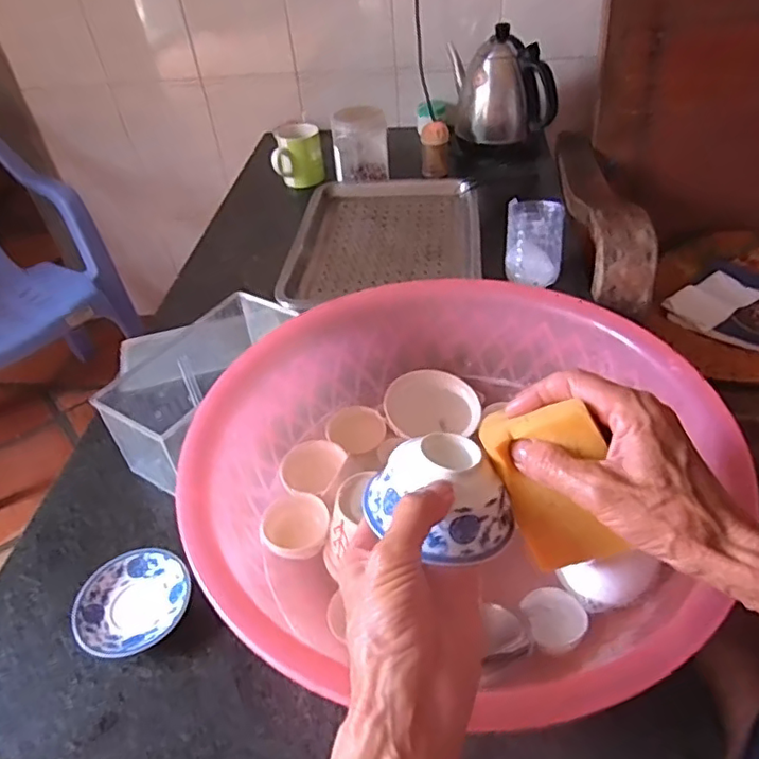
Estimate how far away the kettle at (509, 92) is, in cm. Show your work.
Endpoints: (502, 22), (502, 146)
Physical span ≈ 22.5 cm
Span in pixels = 146 − 22 = 124 px
Focal length ≈ 610 px
Distance = focal length × physical span / span in pixels = 610 × 22.5 / 124 = 110.7 cm
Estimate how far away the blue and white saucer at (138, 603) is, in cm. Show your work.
Endpoints: (73, 603), (189, 603)
Physical span ≈ 9.6 cm
Span in pixels = 189 − 73 = 116 px
Distance = focal length × physical span / span in pixels = 610 × 9.6 / 116 = 50.5 cm
